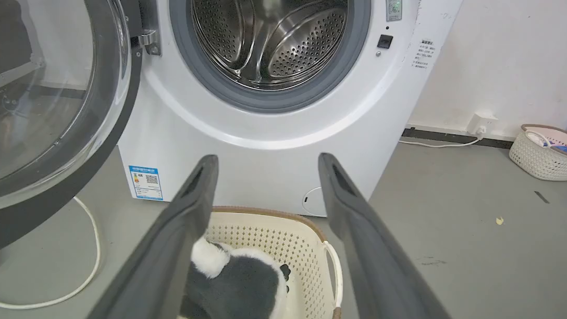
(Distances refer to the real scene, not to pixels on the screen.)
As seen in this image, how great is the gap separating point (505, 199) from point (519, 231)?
0.155 metres

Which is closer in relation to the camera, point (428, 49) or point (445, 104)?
point (428, 49)

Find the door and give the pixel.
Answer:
(21, 100)

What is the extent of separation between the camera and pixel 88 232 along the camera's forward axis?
58.3 centimetres

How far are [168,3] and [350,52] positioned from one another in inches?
12.73

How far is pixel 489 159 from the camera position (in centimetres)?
112.4

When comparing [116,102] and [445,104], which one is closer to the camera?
[116,102]

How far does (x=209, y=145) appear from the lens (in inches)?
21.47

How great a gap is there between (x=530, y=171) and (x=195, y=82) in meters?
1.364

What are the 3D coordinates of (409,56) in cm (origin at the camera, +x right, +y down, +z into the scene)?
(21.8, -18.0, 43.7)

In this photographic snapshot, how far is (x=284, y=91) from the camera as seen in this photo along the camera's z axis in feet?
1.689

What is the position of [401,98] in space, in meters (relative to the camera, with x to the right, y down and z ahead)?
(0.224, -0.116, 0.486)

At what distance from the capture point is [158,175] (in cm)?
59.7

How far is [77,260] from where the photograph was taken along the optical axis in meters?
0.528

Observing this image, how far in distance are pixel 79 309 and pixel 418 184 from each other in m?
1.000

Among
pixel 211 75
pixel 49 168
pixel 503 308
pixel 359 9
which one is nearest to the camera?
pixel 49 168

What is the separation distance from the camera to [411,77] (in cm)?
46.0

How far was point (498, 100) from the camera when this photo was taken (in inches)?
42.19
